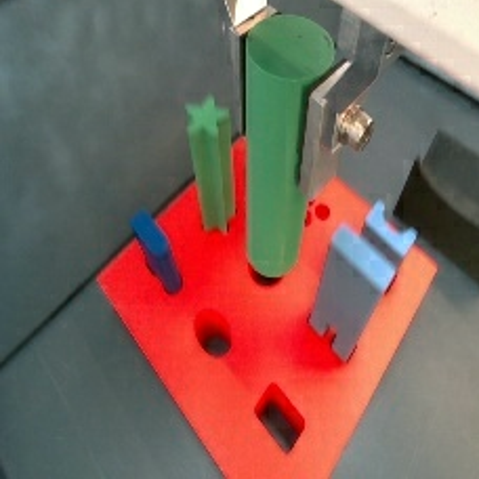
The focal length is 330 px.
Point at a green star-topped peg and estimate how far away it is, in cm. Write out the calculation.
Pixel: (206, 171)
Edges: (194, 165), (232, 162)
Size in the image = √((232 − 194)² + (165 − 162)²) = 38 px
Actual size ≈ 3.3 cm
Depth = focal length × actual size ÷ size in the image = 330 × 3.3 ÷ 38 = 28.7 cm
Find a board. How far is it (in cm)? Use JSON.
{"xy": [200, 372], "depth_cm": 26.7}
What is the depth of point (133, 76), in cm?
37.3
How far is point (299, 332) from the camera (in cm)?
28.4
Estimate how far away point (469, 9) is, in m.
0.06
